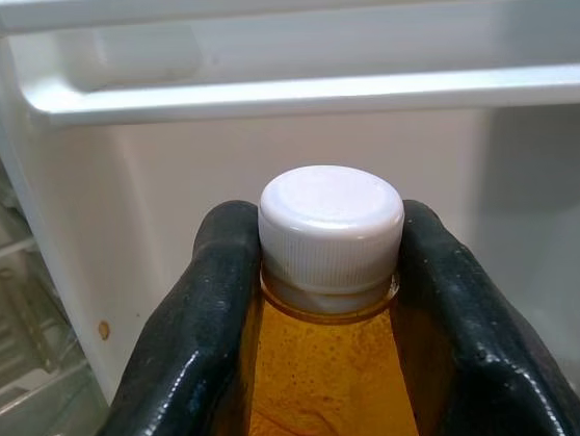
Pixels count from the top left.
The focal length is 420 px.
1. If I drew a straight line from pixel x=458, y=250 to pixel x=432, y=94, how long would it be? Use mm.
about 126 millimetres
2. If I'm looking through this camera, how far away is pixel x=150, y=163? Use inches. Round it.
about 11 inches
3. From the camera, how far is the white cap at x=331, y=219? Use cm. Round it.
about 7 centimetres
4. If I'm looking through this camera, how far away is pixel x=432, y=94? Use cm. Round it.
about 18 centimetres
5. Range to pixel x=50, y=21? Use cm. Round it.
about 18 centimetres
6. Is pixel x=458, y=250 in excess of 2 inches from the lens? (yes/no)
yes
